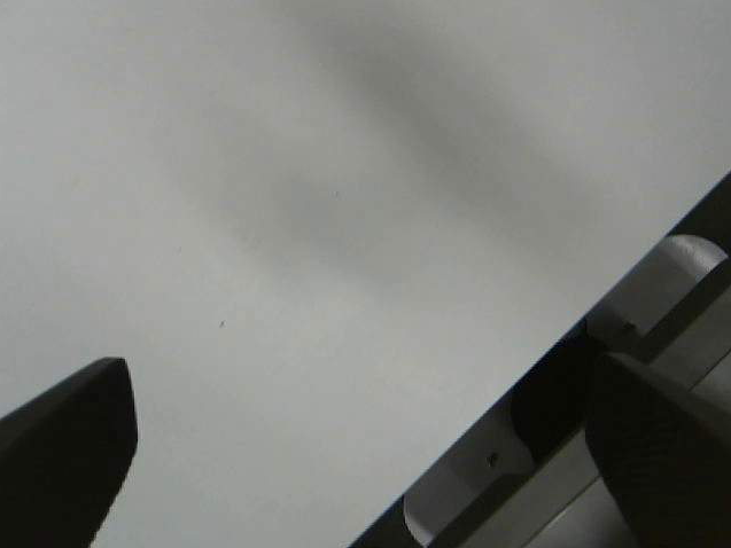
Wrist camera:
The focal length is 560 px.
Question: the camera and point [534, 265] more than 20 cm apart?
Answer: yes

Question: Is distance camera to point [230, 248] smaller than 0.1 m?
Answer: no

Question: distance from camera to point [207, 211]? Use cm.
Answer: 27.0 cm

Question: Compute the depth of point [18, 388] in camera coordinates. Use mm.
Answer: 289 mm

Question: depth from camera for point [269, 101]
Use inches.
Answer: 10.3 in

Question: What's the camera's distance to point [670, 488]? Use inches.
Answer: 3.8 in

